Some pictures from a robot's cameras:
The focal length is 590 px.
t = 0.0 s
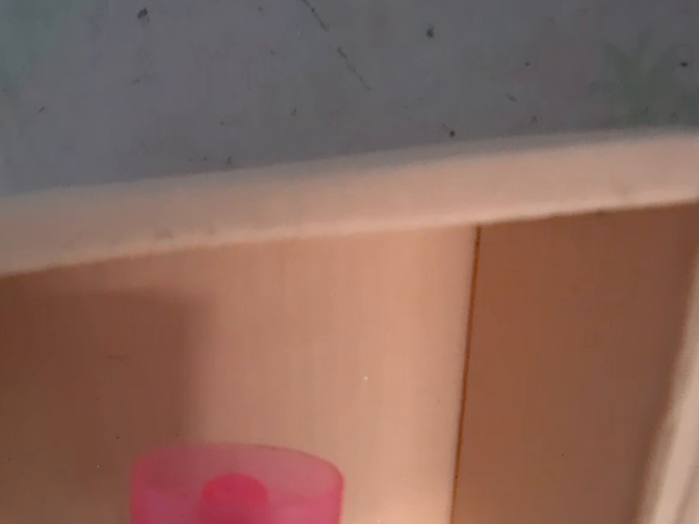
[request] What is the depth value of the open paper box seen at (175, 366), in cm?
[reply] 12.2 centimetres
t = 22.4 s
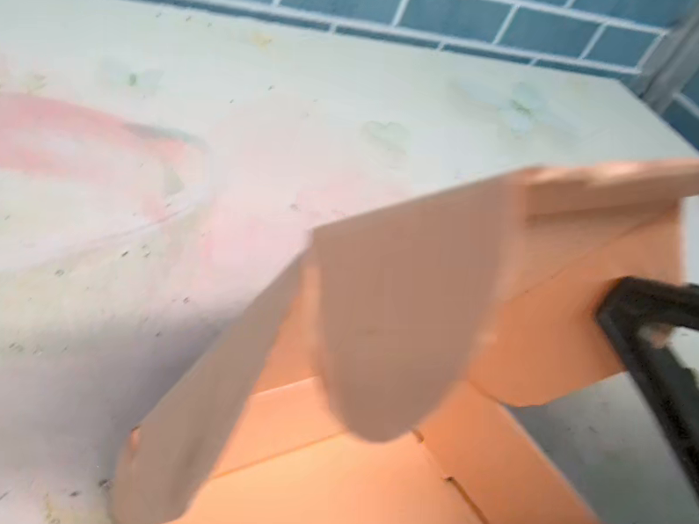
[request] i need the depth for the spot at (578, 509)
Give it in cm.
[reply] 23.0 centimetres
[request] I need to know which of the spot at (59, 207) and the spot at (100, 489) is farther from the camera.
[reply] the spot at (59, 207)
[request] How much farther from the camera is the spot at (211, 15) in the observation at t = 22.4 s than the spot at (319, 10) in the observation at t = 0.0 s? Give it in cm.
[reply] 38.9 centimetres
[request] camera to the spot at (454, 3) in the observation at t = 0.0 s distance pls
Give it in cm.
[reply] 13.2 centimetres
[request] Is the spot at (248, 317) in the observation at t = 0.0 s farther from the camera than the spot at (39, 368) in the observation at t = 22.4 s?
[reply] no
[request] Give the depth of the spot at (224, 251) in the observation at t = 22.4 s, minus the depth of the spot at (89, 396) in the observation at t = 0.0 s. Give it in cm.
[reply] 19.7 centimetres
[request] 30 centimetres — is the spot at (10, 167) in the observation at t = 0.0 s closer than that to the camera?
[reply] yes
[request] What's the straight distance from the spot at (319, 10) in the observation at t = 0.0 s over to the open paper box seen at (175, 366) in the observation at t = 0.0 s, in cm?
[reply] 7.2 centimetres
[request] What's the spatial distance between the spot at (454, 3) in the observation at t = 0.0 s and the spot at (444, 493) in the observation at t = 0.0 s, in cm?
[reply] 9.4 centimetres
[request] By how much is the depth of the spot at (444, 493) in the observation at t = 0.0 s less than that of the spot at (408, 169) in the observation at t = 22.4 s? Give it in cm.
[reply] 32.2 centimetres
